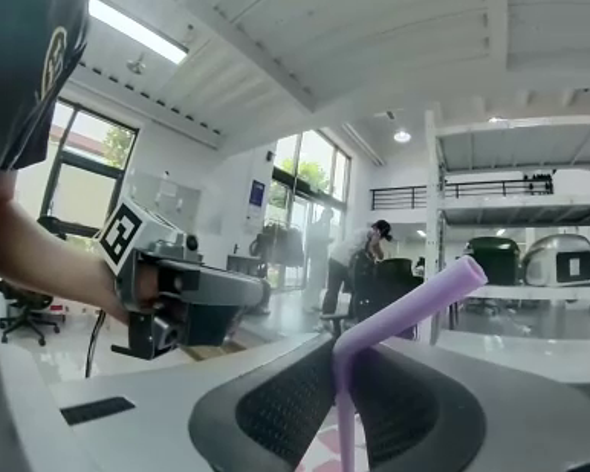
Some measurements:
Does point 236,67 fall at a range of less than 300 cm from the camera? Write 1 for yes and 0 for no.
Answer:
1
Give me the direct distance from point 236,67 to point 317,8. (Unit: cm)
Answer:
107.8 cm.
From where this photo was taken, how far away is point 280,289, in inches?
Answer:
188.8 in.
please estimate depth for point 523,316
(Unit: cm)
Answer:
292.3 cm.
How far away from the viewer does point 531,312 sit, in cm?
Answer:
296.7 cm.
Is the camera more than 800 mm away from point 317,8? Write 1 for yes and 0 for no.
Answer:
1
